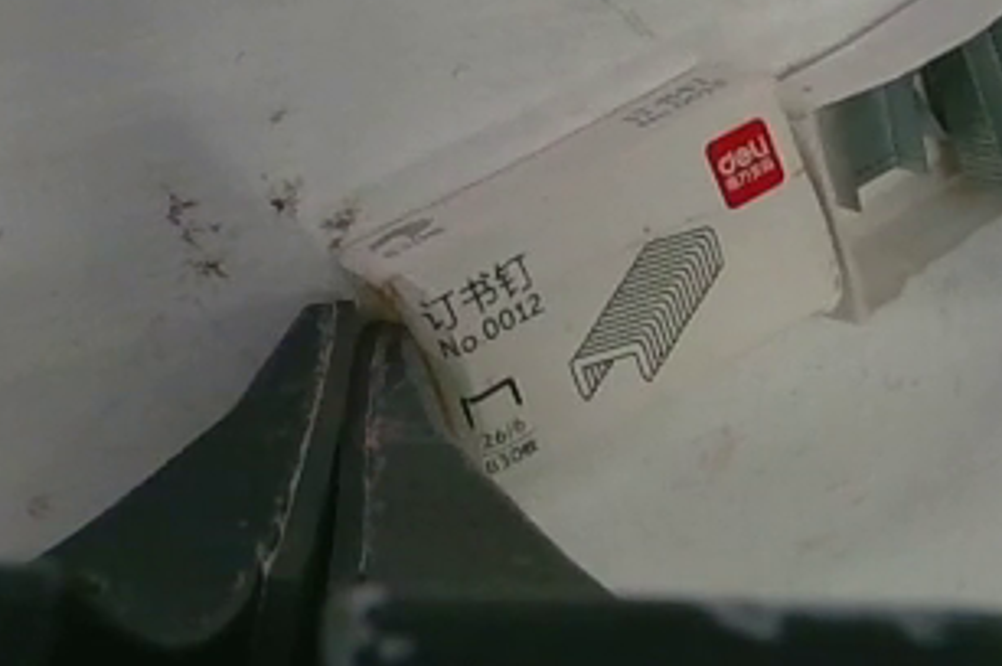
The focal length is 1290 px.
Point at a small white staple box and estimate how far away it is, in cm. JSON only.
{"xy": [569, 288], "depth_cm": 14.3}
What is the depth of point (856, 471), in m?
0.19
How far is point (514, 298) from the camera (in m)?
0.14
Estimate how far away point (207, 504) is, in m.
0.09
